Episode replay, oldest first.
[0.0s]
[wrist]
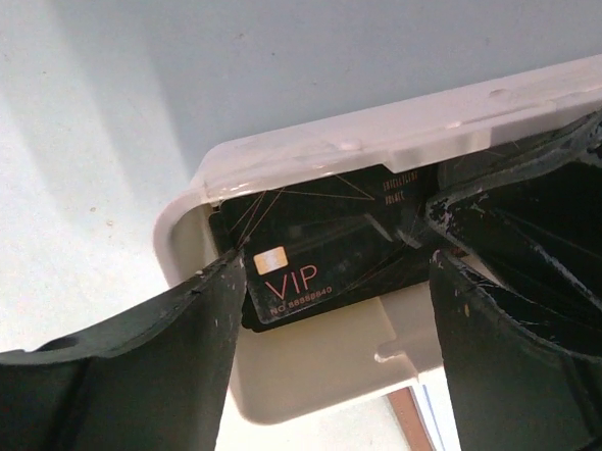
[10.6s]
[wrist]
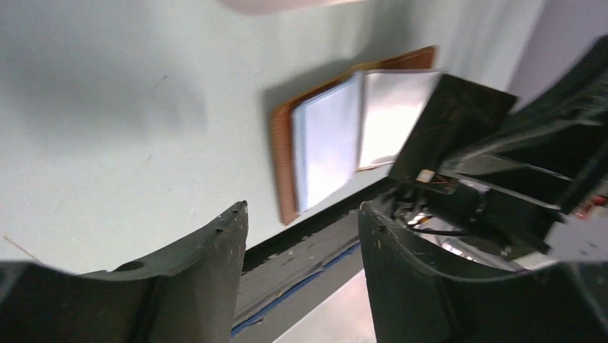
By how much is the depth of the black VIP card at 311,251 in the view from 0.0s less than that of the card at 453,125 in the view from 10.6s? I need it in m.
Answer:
0.043
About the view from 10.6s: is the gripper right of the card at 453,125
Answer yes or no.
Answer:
No.
